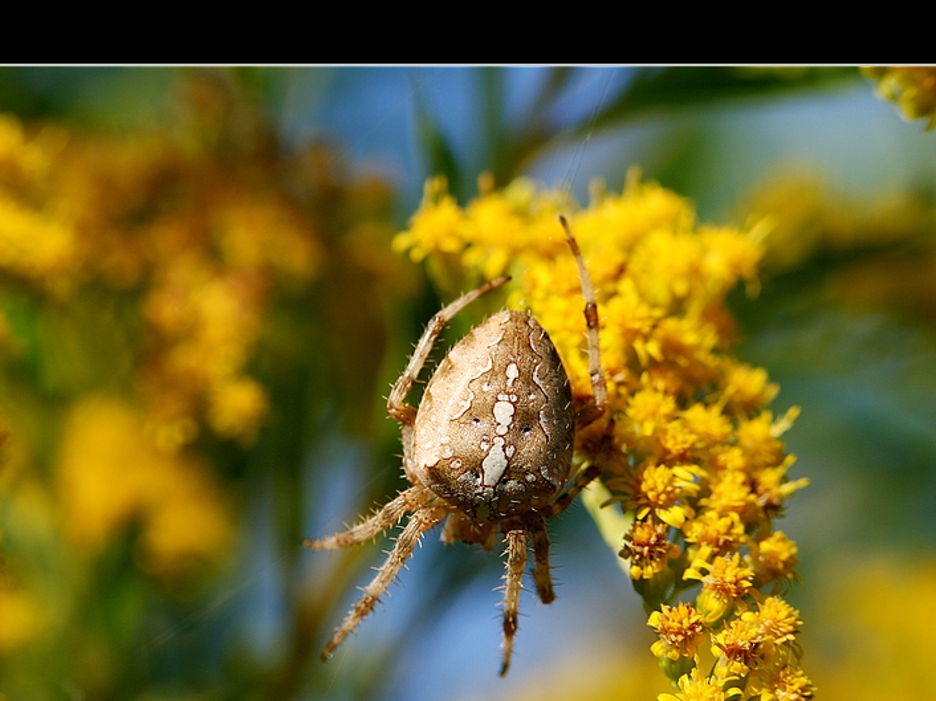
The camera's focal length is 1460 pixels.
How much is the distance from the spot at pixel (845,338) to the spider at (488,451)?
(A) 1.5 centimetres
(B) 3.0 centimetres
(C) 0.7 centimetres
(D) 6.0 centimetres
B
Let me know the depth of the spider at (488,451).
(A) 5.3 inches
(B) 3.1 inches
B
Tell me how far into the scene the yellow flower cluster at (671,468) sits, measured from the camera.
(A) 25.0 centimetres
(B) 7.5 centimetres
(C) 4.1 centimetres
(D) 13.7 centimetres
B
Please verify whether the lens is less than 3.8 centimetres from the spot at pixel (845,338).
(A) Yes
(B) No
B
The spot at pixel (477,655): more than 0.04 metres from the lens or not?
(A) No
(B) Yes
B
